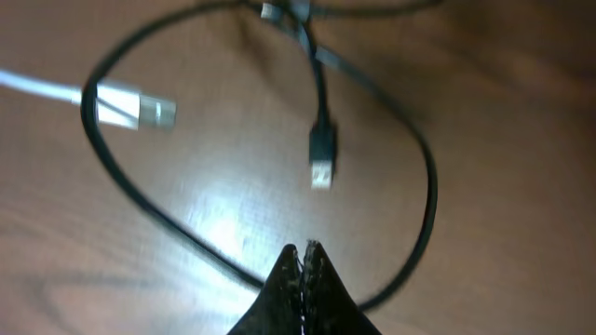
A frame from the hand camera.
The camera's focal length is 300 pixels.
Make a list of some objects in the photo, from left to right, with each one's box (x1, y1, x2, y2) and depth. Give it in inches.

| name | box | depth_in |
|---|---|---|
| white usb cable | [0, 69, 176, 129] | 7.4 |
| black usb cable | [81, 0, 438, 311] | 7.1 |

